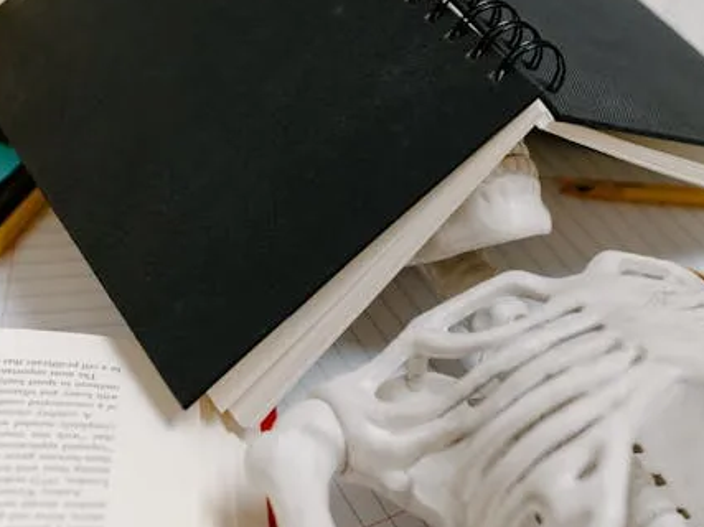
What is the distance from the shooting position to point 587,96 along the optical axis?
20.9 inches

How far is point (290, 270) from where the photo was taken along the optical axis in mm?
521

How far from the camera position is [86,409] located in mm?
527

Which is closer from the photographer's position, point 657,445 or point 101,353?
point 657,445

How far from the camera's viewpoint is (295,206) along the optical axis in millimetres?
533

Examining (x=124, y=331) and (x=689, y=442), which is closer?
(x=689, y=442)

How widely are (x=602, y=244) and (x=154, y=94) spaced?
25 cm

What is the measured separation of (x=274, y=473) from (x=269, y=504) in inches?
1.8

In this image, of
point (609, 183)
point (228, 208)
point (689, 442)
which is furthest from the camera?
point (609, 183)

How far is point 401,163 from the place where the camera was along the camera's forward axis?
0.52 meters

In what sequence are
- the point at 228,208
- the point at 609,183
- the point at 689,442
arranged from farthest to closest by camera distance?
the point at 609,183, the point at 228,208, the point at 689,442

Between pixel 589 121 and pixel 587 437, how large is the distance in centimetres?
16

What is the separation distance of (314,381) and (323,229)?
0.33 feet

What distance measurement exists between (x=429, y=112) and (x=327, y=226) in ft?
0.21

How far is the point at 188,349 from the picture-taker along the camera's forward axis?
53 centimetres

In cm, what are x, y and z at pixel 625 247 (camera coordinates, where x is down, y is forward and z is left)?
(-1, 65, -15)

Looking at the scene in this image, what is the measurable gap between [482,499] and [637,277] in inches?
4.5

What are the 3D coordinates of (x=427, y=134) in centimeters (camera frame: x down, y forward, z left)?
(-5, 52, -3)

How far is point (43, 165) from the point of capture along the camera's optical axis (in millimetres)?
621

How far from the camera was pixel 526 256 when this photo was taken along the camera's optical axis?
2.13ft

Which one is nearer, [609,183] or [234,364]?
[234,364]

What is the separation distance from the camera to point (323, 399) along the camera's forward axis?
0.49 meters

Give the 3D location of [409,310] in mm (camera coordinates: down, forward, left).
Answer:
(23, 614, -29)
